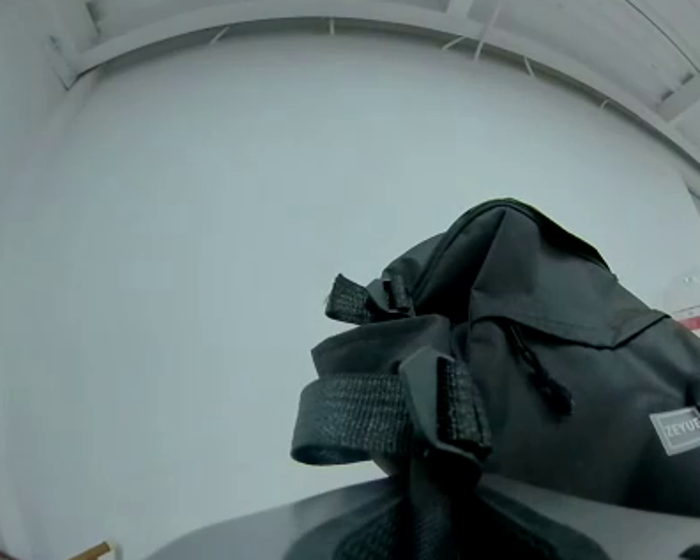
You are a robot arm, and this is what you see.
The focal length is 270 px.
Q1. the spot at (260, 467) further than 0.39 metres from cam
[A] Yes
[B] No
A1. A

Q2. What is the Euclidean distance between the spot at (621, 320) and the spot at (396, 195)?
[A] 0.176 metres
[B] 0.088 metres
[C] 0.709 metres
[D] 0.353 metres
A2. C

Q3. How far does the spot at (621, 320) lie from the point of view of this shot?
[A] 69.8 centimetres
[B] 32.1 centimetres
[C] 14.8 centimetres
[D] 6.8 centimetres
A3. C

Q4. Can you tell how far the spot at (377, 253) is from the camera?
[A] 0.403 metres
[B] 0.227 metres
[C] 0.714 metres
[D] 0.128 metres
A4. C

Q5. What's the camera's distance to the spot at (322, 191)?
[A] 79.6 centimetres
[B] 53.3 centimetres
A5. A

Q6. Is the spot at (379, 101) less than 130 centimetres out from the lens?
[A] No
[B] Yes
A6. B

